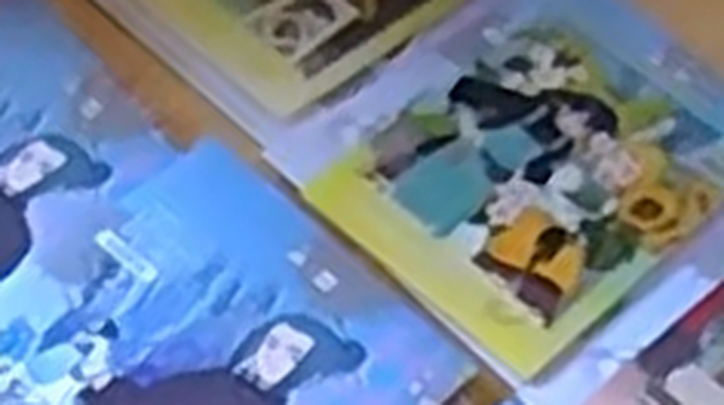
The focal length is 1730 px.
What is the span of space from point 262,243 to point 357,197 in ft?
0.125

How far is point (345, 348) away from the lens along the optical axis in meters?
0.478

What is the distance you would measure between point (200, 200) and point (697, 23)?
194 millimetres

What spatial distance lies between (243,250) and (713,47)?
191 mm

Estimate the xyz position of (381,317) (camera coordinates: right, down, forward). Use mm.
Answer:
(6, 32, 487)

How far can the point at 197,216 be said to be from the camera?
50.0 centimetres

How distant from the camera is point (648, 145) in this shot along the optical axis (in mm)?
545

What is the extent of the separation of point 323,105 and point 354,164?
0.086ft

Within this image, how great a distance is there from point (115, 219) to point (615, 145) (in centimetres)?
15.9

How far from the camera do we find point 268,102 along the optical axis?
0.539 meters

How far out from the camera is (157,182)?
508 mm

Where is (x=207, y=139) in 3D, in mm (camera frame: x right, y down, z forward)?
(-47, -19, 524)

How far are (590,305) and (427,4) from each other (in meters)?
0.126

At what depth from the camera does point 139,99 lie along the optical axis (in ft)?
1.751

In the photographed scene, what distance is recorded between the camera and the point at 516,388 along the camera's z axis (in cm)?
48.3

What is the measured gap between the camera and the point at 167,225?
0.495 metres

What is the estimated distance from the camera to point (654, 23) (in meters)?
0.584

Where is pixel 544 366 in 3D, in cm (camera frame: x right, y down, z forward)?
(5.1, 4.6, 48.9)
